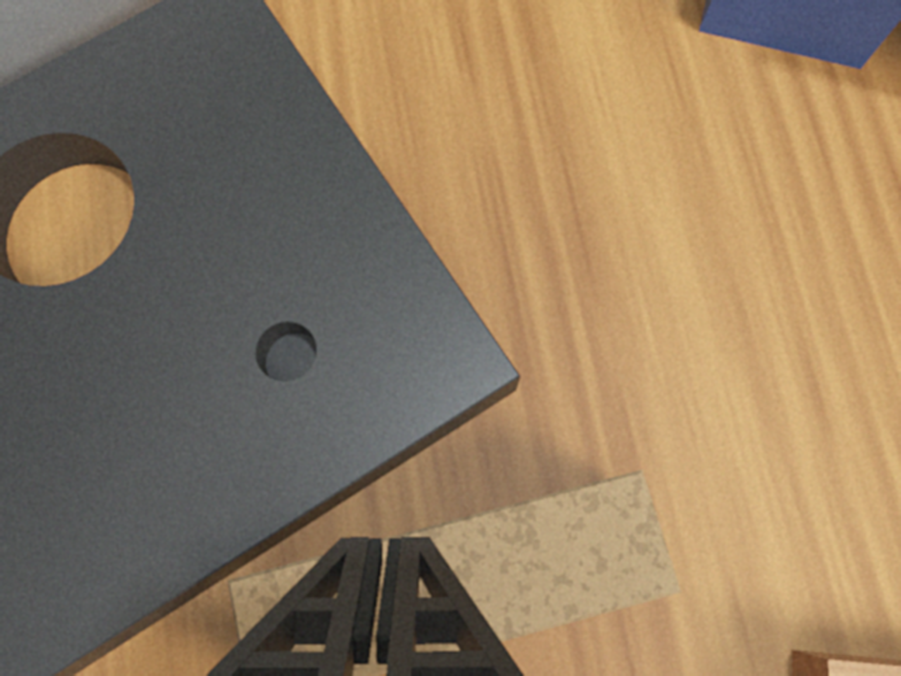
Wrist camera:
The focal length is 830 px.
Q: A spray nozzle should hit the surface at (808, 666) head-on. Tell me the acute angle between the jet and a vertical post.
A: roughly 90°
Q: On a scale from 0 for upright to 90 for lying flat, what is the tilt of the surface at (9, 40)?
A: roughly 0°
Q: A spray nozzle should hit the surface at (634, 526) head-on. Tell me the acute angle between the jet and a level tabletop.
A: roughly 90°
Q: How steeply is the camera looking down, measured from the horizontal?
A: roughly 75°
